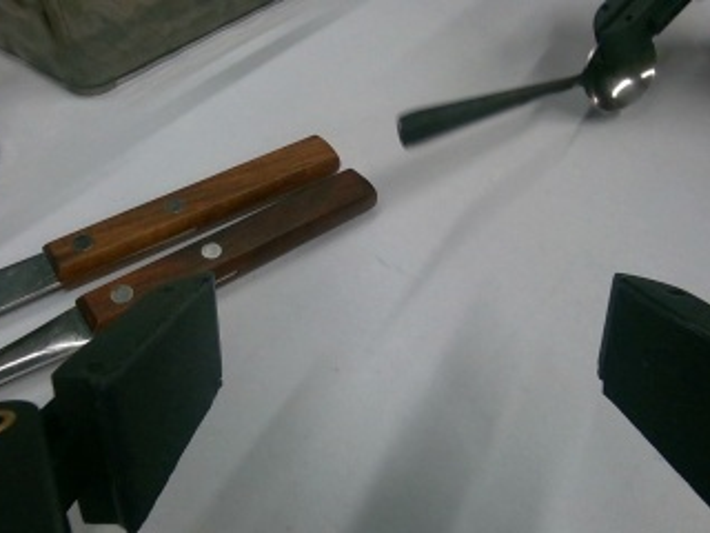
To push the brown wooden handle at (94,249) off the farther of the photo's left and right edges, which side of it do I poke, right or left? left
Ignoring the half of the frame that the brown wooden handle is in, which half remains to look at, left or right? right
